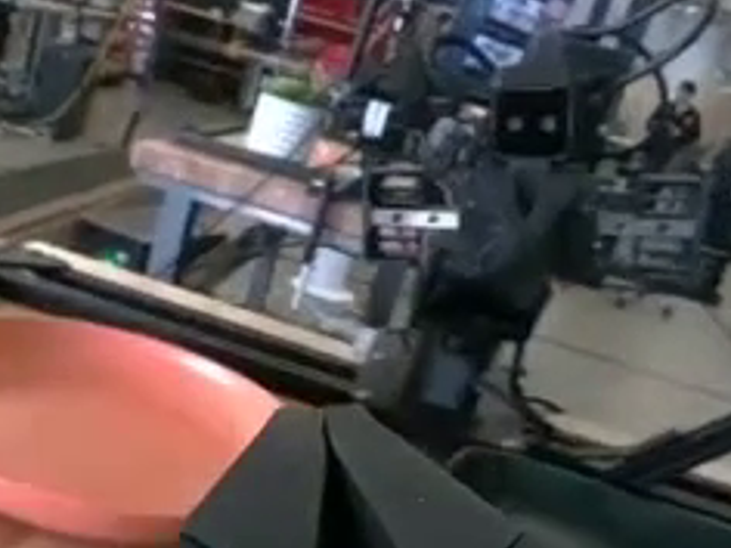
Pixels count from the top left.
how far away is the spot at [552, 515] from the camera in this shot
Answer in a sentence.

That's 27.1in.

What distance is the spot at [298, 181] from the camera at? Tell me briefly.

Estimated at 73.2in.

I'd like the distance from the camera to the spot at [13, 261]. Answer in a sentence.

It's 31.9in away.

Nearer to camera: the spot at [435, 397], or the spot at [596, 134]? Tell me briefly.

Closer: the spot at [596, 134]

